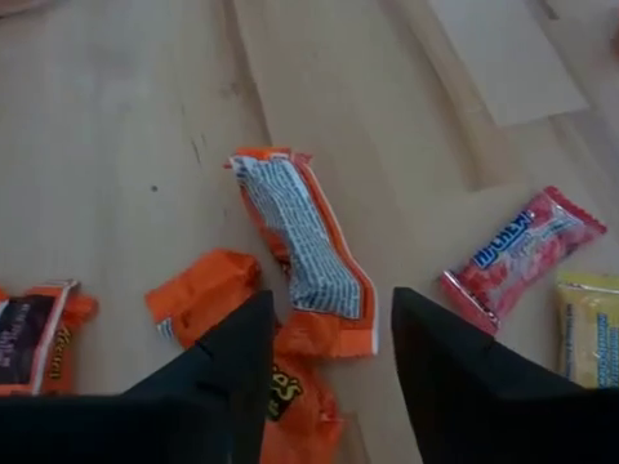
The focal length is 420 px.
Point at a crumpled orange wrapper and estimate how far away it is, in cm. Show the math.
Position in the image: (200, 293)
Endpoints: (161, 325), (249, 253)
Size in the image = √((249 - 161)² + (325 - 253)²) = 114 px
True size ≈ 3.9 cm
Distance from the camera = focal length × true size / size in the image = 420 × 3.9 / 114 = 14.4 cm
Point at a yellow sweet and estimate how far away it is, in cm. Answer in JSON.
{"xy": [599, 328], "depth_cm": 13.0}
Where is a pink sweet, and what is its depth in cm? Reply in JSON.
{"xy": [524, 249], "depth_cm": 14.2}
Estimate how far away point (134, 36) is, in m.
0.201
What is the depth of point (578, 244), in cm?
14.5
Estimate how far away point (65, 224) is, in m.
0.163
